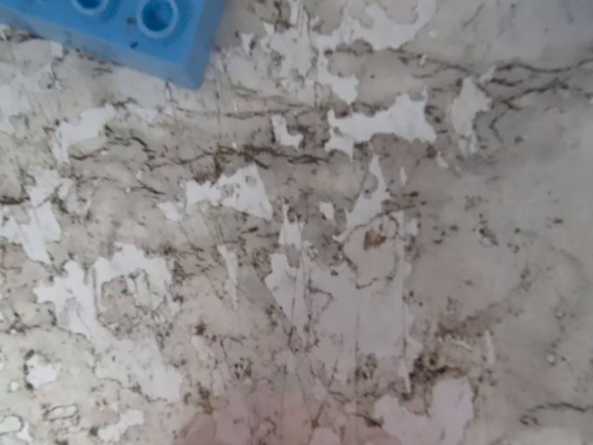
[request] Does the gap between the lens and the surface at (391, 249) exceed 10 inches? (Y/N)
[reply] N
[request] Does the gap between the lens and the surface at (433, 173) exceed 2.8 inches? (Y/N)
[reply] Y
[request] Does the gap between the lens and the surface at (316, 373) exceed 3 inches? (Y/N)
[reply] Y
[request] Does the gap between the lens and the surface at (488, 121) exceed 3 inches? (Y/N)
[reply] Y
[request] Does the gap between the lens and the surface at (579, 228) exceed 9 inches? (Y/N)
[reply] N
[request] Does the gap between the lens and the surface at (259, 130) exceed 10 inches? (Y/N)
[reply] N
